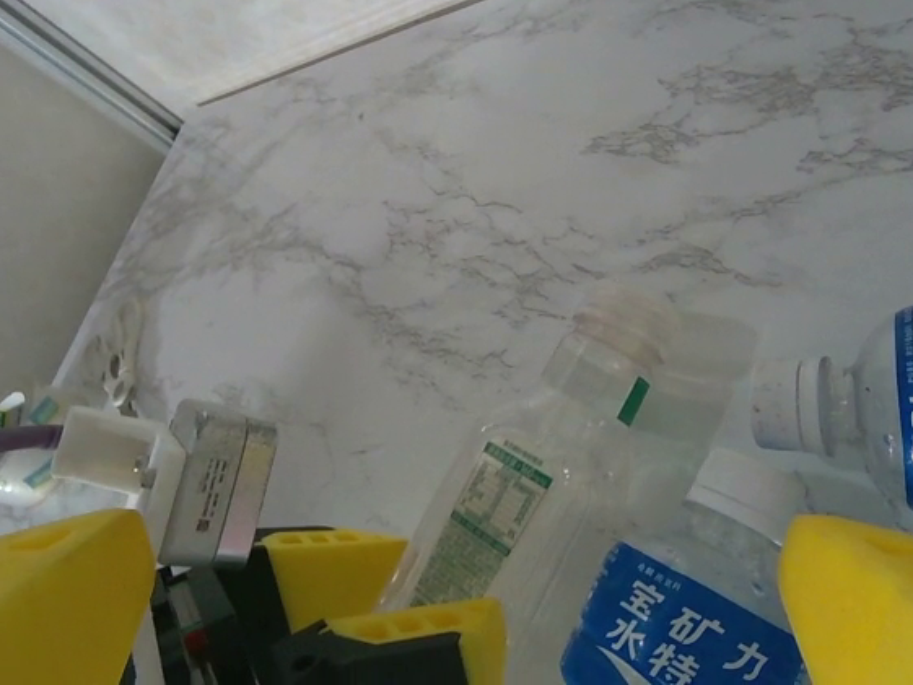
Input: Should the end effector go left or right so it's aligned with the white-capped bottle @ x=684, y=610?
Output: Hmm, right.
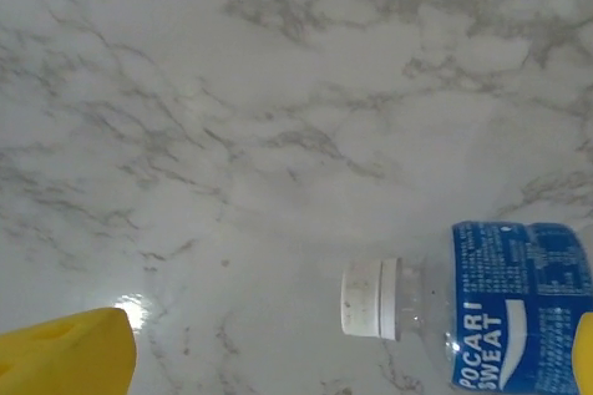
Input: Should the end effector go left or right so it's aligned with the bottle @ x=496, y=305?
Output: Hmm, right.
